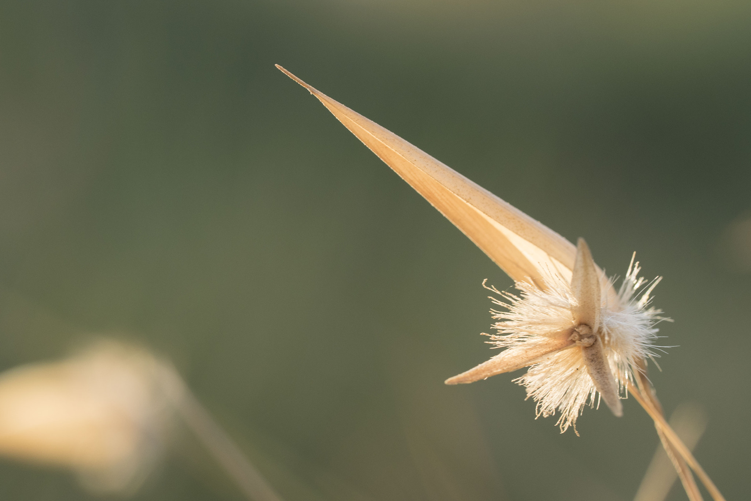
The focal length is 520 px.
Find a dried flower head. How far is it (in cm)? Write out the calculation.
Location: (548, 283)
Edge pixels: (278, 67), (620, 412)
Apparent span = sqrt((620 - 278)^2 + (412 - 67)^2) = 486 px
Real span ≈ 3.3 cm
Distance from the camera = focal length * real span / apparent span = 520 * 3.3 / 486 = 3.5 cm
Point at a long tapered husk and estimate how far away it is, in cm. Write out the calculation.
Location: (465, 203)
Edge pixels: (276, 65), (616, 302)
Apparent span = sqrt((616 - 276)^2 + (302 - 65)^2) = 414 px
Real span ≈ 2.9 cm
Distance from the camera = focal length * real span / apparent span = 520 * 2.9 / 414 = 3.6 cm
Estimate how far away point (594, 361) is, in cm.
3.2
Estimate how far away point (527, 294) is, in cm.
3.6
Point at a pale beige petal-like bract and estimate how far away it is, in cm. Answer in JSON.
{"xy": [516, 358], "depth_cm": 3.4}
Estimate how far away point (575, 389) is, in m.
0.036
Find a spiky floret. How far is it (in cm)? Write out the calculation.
Location: (568, 363)
Edge pixels: (490, 342), (660, 312)
Apparent span = sqrt((660 - 490)^2 + (342 - 312)^2) = 173 px
Real span ≈ 1.2 cm
Distance from the camera = focal length * real span / apparent span = 520 * 1.2 / 173 = 3.6 cm
